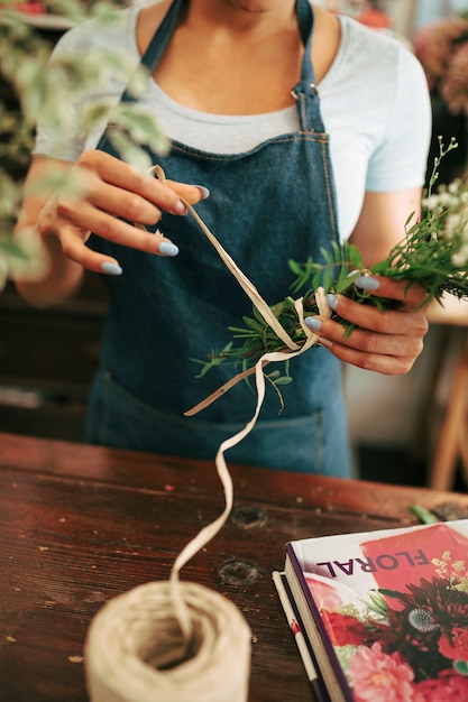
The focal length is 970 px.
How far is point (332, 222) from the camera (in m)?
0.991
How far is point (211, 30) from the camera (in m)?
1.024
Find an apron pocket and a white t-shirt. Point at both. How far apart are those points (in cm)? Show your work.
Apron pocket: pixel (207, 435), depth ≈ 108.0 cm
White t-shirt: pixel (348, 108), depth ≈ 100.1 cm
Offset across the image ≈ 37.6 cm
Depth offset = 108.0 − 100.1 = 7.9 cm
Straight-line distance = √(offset across the image² + depth offset²) = √(37.6² + 7.9²) = 38.4 cm
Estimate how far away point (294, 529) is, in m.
0.909
